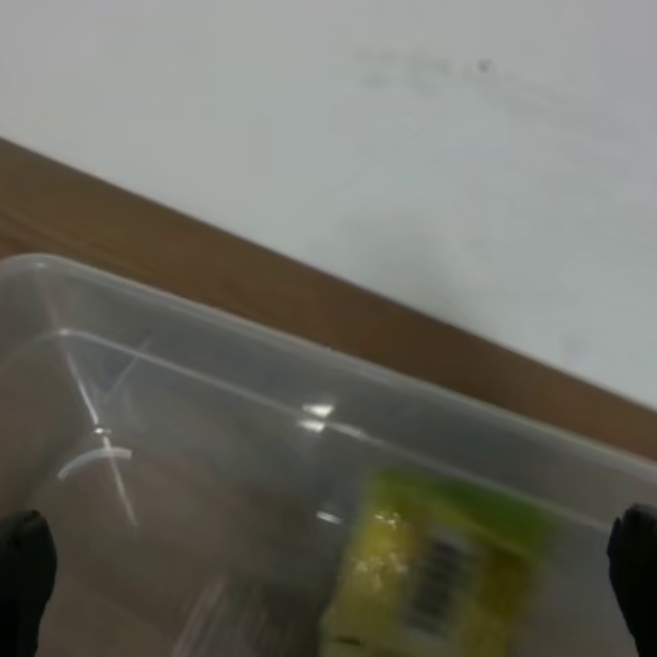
wrist frame vert delta from the tool axis to the barcode (cm): down: 7.9
end effector to the barcode axial (cm): 6.7
sideways offset of the barcode from fingertips (cm): right: 3.7
